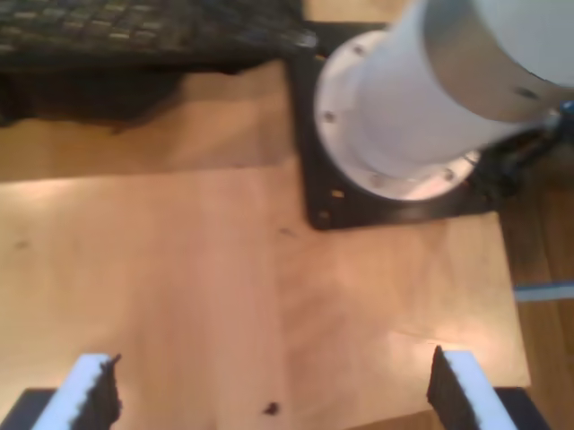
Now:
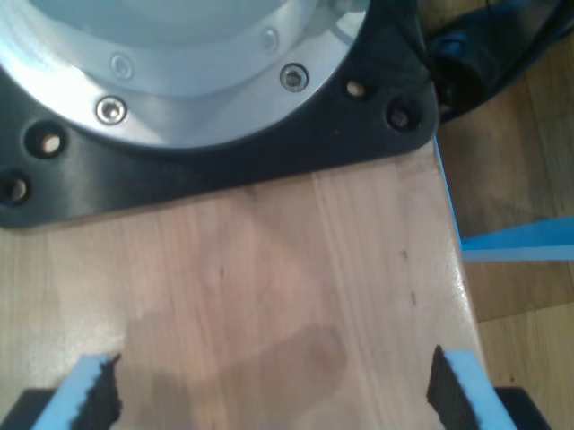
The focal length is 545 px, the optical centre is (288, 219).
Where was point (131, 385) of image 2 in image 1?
[366, 308]
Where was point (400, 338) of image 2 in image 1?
[482, 299]
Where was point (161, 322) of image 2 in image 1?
[380, 280]
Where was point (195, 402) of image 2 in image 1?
[393, 319]
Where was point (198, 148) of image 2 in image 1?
[412, 201]
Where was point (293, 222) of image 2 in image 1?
[436, 241]
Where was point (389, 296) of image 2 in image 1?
[477, 279]
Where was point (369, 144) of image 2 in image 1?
[471, 208]
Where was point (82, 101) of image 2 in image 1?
[366, 176]
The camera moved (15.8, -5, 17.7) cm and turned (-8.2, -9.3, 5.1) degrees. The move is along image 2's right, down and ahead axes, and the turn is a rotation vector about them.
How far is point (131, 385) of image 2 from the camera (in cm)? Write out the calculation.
Same point in image 1: (366, 308)
Lens distortion: small
With the camera's turn undone = (366, 308) rotated by (8.2, 9.3, -5.1) degrees = (462, 220)
Shift in x = 462 − 131 = 331 px
Pixels from centre = 462 − 288 = 174 px
Depth = (focal length × move right − pixels from centre × move ahead) / shift = (545 × 15.8 − 174 × 17.7) / 331 = (8611 − 3079.8) / 331 = 5531.2 / 331 = 16.7 cm
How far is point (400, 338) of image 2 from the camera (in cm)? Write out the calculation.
Same point in image 1: (482, 299)
Lens distortion: small
With the camera's turn undone = (482, 299) rotated by (8.2, 9.3, -5.1) degrees = (590, 201)
Shift in x = 590 − 400 = 190 px
Pixels from centre = 590 − 288 = 302 px
Depth = (focal length × move right − pixels from centre × move ahead) / shift = (545 × 15.8 − 302 × 17.7) / 190 = (8611 − 5345.4) / 190 = 3265.6 / 190 = 17.2 cm
